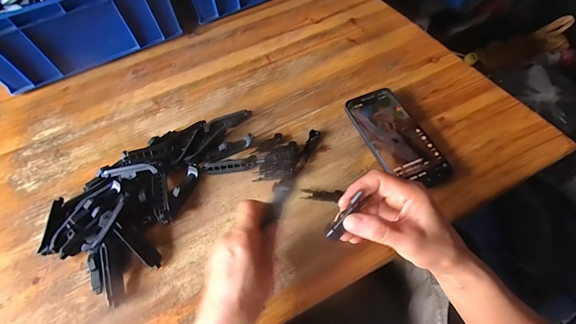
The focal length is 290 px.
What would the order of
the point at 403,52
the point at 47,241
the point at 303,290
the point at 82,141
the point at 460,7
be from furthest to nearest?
1. the point at 460,7
2. the point at 403,52
3. the point at 82,141
4. the point at 47,241
5. the point at 303,290

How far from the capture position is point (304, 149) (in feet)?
1.318

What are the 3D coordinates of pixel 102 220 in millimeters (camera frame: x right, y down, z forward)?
(-219, 69, 337)

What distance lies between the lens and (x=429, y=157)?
372mm

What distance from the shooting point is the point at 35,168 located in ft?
1.392

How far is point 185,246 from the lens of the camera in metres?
0.343

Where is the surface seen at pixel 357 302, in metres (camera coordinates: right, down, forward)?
(0.116, 0.235, 0.480)

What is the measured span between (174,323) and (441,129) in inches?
16.36

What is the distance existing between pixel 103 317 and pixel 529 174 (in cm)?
52.5

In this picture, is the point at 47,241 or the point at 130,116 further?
the point at 130,116

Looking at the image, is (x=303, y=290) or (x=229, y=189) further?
(x=229, y=189)

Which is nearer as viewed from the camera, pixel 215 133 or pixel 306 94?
pixel 215 133

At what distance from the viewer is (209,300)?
0.239 m

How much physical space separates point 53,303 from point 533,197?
0.754 m

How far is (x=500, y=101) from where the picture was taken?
0.430 meters

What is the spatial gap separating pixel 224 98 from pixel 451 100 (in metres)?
0.360

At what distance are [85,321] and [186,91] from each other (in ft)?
1.144

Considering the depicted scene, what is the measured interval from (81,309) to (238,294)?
21.1 centimetres

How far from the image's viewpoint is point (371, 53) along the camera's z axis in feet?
1.698

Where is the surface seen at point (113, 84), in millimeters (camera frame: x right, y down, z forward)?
(-313, -139, 514)

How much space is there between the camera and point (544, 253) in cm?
49.8

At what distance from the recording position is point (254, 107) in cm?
46.0

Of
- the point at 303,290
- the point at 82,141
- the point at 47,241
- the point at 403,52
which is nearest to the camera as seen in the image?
the point at 303,290
